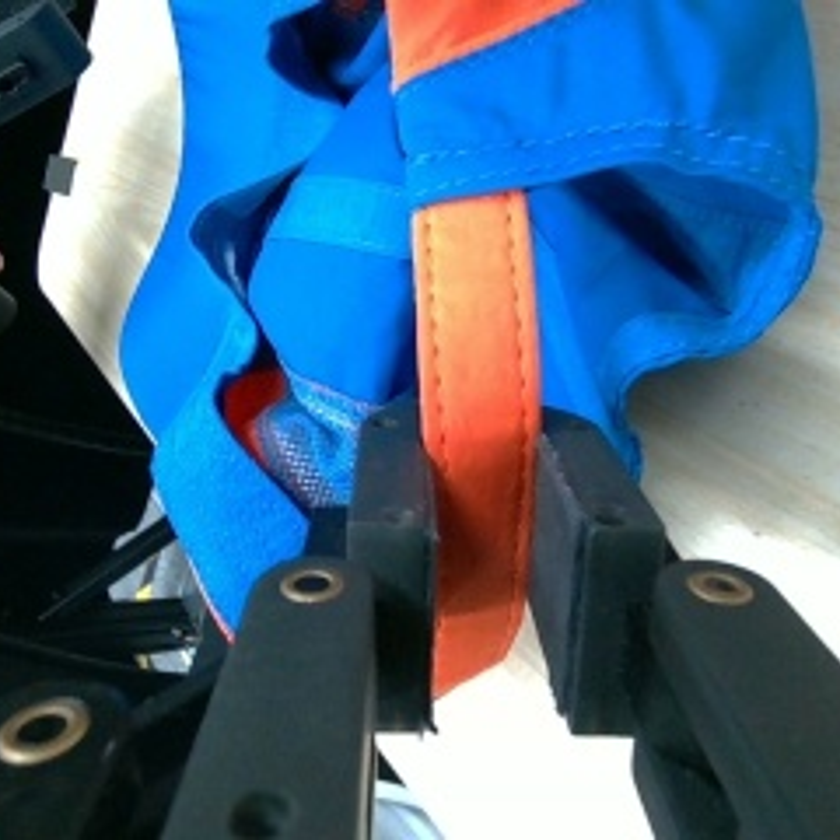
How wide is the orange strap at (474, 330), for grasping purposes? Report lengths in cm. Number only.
1.4

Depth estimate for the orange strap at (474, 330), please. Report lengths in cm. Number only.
9.1

